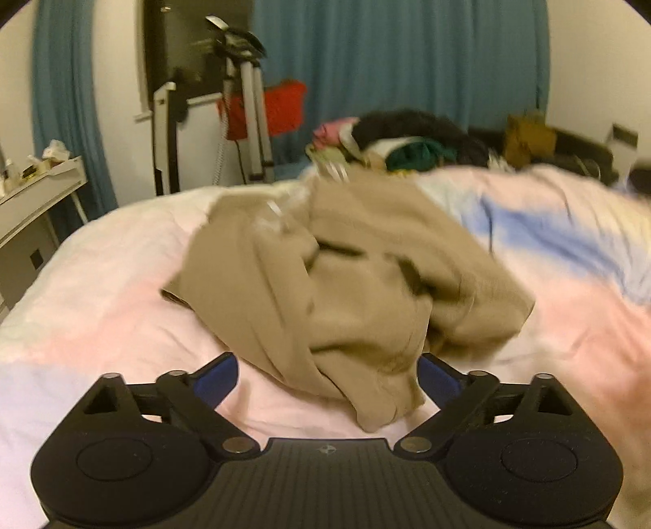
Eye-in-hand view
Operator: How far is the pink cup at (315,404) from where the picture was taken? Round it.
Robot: I can't see the pink cup here.
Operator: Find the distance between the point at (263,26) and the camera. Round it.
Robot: 101 centimetres.
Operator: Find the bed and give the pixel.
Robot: (102,293)
